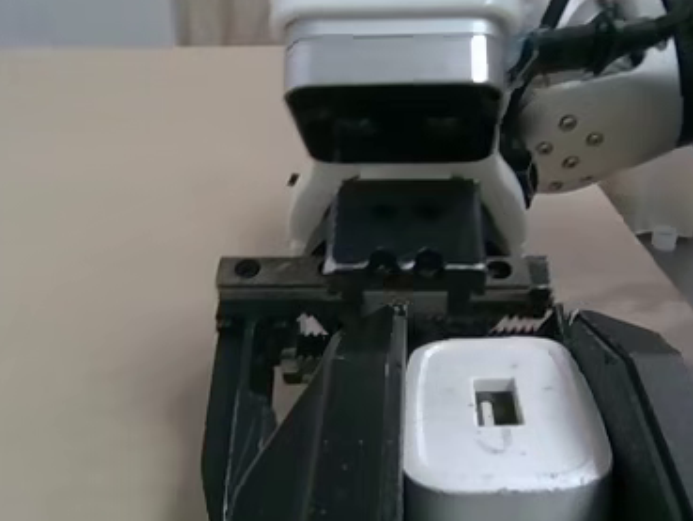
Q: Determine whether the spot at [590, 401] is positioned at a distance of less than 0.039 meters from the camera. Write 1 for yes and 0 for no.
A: 0
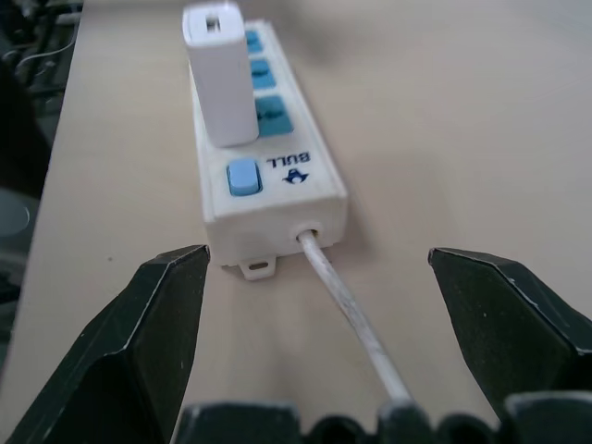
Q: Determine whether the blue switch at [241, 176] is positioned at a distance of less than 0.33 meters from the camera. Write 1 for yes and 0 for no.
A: 1
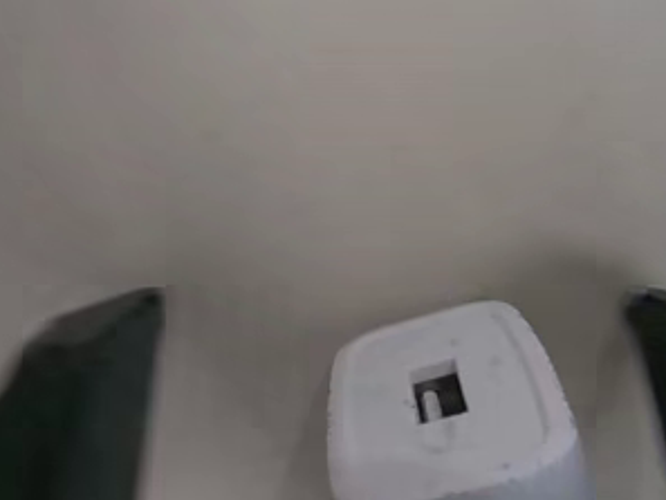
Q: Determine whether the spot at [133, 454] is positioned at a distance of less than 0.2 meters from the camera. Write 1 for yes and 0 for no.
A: 1
